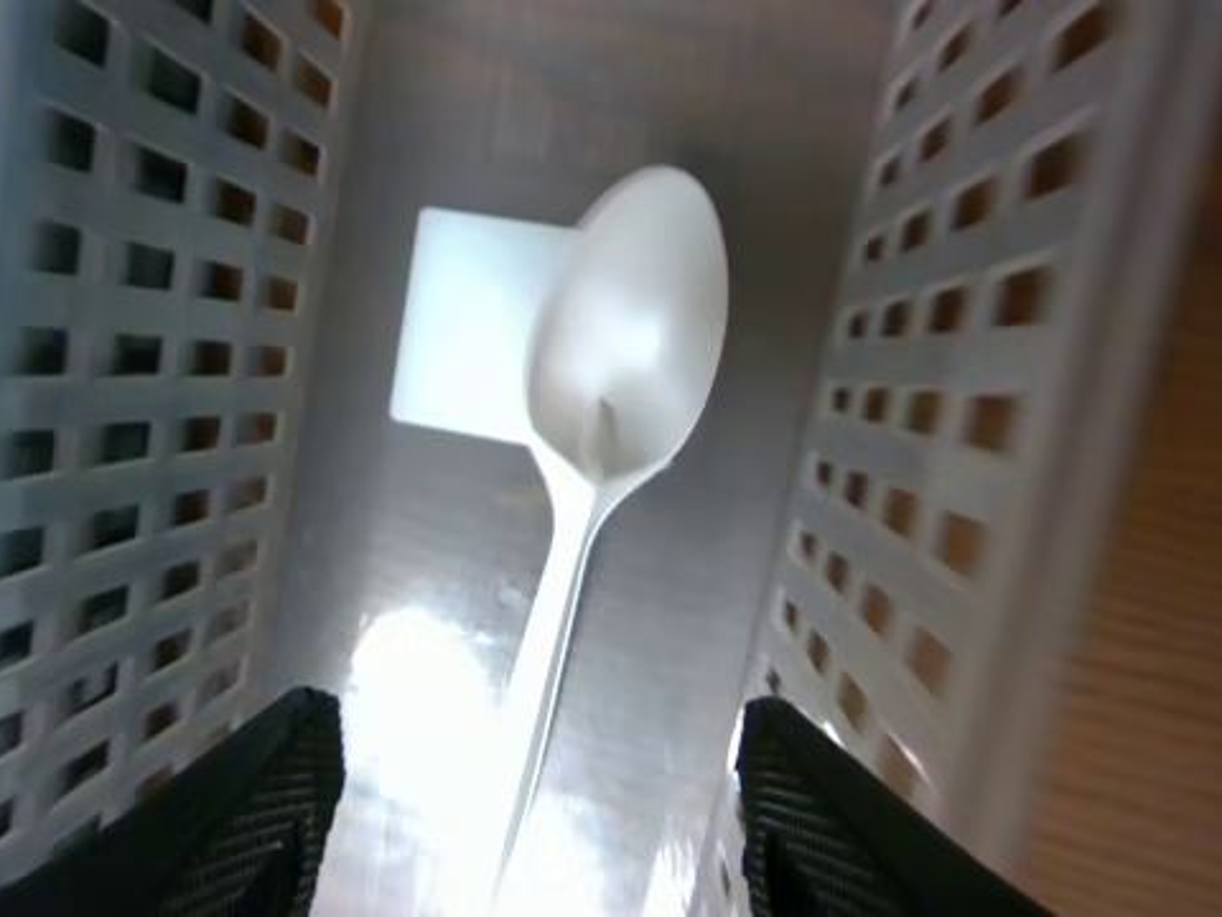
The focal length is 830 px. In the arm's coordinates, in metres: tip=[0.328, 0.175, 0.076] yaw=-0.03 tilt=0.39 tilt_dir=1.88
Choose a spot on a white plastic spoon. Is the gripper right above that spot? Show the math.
White plastic spoon: at (635, 309)
Going straight down, the gripper lands at: (586, 600)
Offset right in the image ≈ 0.009 m
Offset up in the image ≈ 0.058 m
Image right, in the arm's axes = (cos(yaw), sin(yaw)) = (cos(-0.03), sin(-0.03)) = (1.000, -0.030)
Image up, in the arm's axes = (-sin(yaw), cos(yaw)) = (0.030, 1.000)
Move = offset right × image right + offset up × image up = 0.009 × (1.000, -0.030) + 0.058 × (0.030, 1.000) = (0.011, 0.058) m
New position = tip + move = (0.328, 0.175) + (0.011, 0.058) = (0.339, 0.233) m
Length of the move = √(0.011² + 0.058²) = 0.059 m
Lined up (within 0.02 m)? 0.059 ≥ 0.02, so no
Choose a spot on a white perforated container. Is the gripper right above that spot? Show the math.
White perforated container: at (1047, 92)
Going straight down, the gripper lands at: (586, 600)
Offset right in the image ≈ 0.057 m
Offset up in the image ≈ 0.076 m
Image right, in the arm's axes = (cos(yaw), sin(yaw)) = (cos(-0.03), sin(-0.03)) = (1.000, -0.030)
Image up, in the arm's axes = (-sin(yaw), cos(yaw)) = (0.030, 1.000)
Move = offset right × image right + offset up × image up = 0.057 × (1.000, -0.030) + 0.076 × (0.030, 1.000) = (0.059, 0.074) m
New position = tip + move = (0.328, 0.175) + (0.059, 0.074) = (0.387, 0.249) m
Length of the move = √(0.059² + 0.074²) = 0.095 m
Lined up (within 0.02 m)? 0.095 ≥ 0.02, so no
